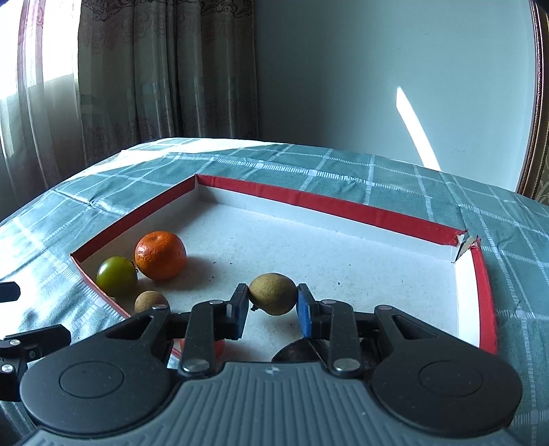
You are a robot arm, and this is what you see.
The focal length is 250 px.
* **farthest of the green fruit at [117, 276] and the brown fruit at [272, 293]:** the green fruit
* **depth to the red box at [483, 291]:** 5.5 inches
* **point [357, 226] depth from viewpoint:** 9.5 inches
* **point [235, 67] z distance from camera:** 40.6 inches
* **depth to point [489, 206]:** 12.4 inches
* **lens-to-point [418, 79] distance:** 27.9 inches
* **closer: point [342, 252] or point [175, 202]:** point [342, 252]
